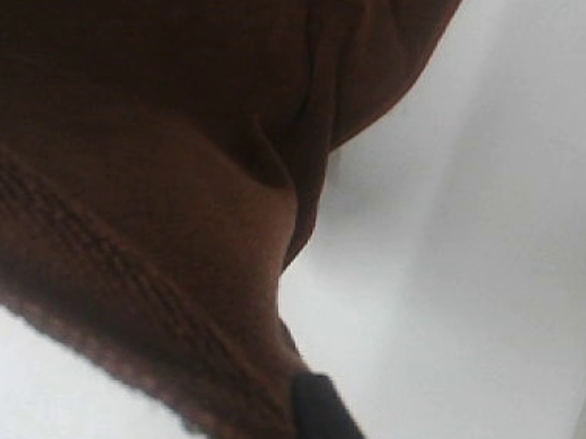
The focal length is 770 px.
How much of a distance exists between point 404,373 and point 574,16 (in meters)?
0.176

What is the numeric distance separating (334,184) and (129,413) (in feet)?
0.471

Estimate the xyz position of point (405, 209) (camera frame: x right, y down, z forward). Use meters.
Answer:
(0.051, -0.005, 0.352)

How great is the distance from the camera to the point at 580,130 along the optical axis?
348 mm

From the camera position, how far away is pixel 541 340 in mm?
348

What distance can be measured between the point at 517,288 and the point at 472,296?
2.0 centimetres

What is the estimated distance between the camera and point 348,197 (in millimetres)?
354

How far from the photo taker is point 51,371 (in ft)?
1.190

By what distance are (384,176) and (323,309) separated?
0.219 feet

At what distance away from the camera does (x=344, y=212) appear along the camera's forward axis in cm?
35.4

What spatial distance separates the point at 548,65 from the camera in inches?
13.75

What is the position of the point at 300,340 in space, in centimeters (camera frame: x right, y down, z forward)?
(0.4, 5.6, 35.5)

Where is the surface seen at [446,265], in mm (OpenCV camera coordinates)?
(69, 21, 351)

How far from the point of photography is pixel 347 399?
0.354m

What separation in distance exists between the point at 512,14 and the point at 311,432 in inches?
11.65

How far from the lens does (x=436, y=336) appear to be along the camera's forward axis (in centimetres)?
35.1

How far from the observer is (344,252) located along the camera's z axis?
1.162 feet

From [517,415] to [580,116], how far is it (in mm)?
136
